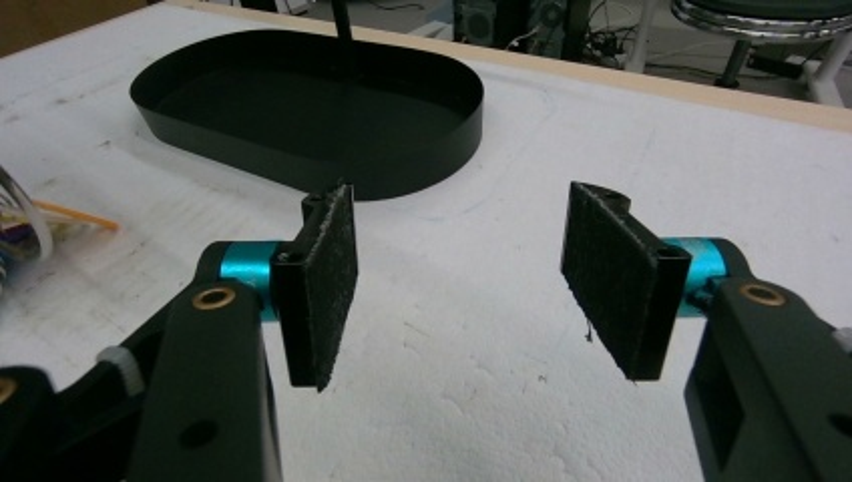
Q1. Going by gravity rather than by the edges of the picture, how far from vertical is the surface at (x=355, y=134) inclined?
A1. 89°

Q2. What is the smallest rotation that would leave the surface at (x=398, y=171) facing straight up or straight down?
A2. 90°

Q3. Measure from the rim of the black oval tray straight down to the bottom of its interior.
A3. 2.8 centimetres

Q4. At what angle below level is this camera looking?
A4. 45°

